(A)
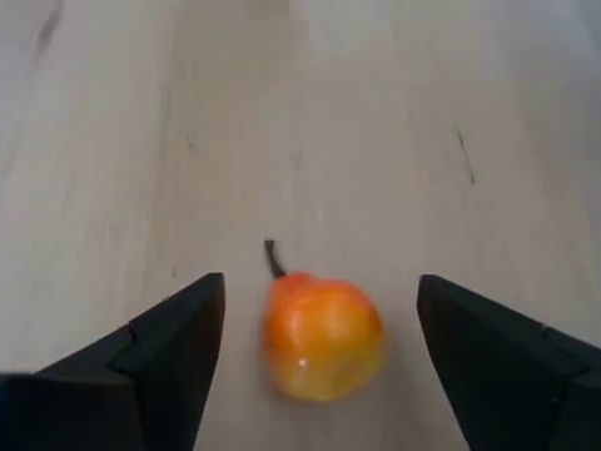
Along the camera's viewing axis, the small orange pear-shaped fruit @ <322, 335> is 9.7 centimeters out.
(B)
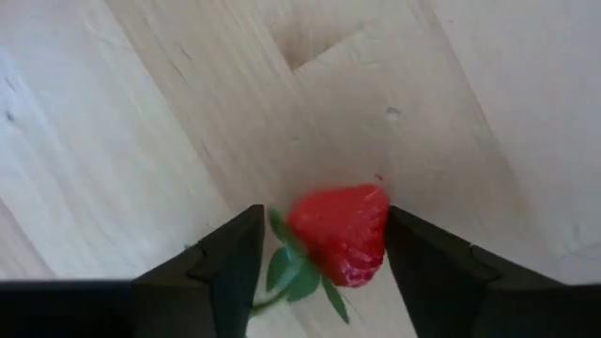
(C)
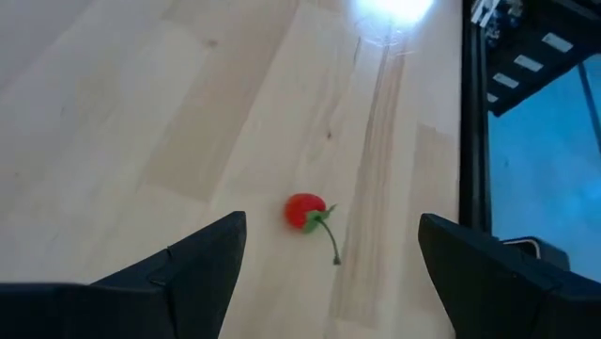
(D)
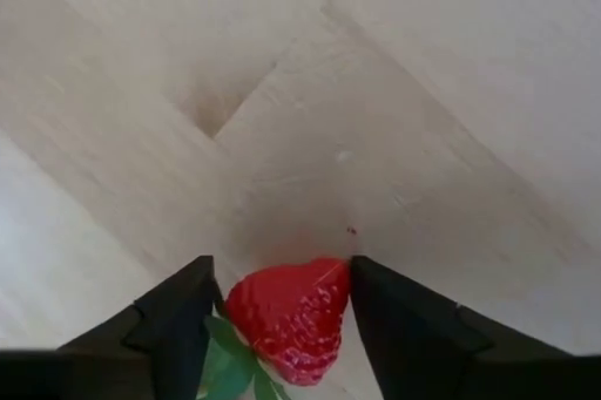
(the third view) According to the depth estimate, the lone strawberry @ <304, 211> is 19.8 centimeters from the camera.
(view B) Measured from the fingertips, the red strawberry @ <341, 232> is 1.5 centimeters away.
